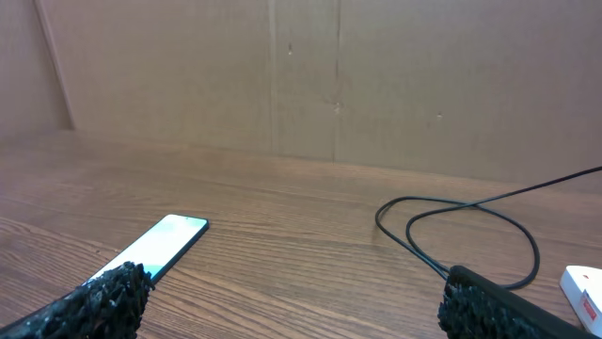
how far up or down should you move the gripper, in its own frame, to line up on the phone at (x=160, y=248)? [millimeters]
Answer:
189 millimeters down.
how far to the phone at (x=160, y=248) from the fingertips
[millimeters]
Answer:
359 millimeters.
